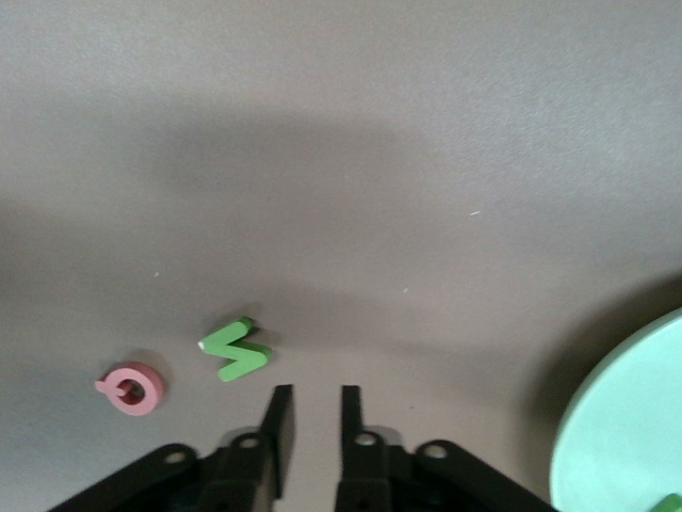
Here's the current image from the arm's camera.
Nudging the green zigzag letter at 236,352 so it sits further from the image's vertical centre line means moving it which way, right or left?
left

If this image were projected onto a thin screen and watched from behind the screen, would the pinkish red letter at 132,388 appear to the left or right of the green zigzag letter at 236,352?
right

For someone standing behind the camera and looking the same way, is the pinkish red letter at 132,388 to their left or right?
left

